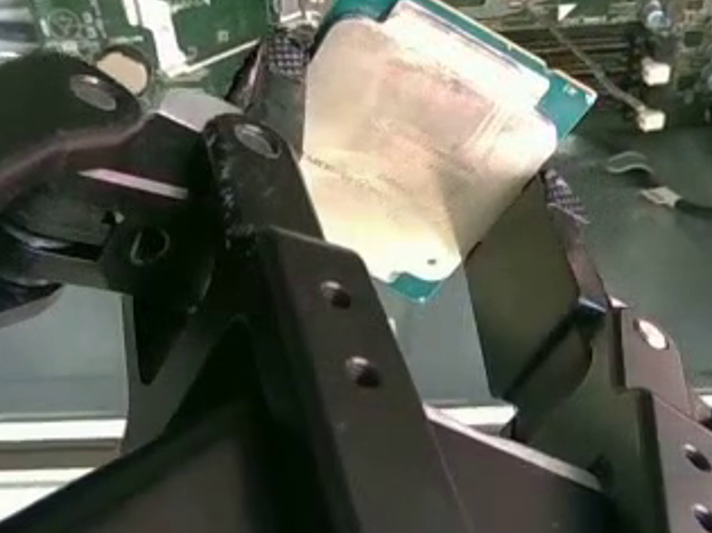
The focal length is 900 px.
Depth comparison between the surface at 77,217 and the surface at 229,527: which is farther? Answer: In terms of distance to the camera, between the surface at 77,217 and the surface at 229,527 the larger belongs to the surface at 77,217.
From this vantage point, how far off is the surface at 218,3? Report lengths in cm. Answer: Along the camera's viewing axis, the surface at 218,3 is 32.5 centimeters out.
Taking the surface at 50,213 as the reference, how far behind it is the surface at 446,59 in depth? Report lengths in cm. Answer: The surface at 446,59 is more remote from the camera than the surface at 50,213 by 3.6 centimeters.
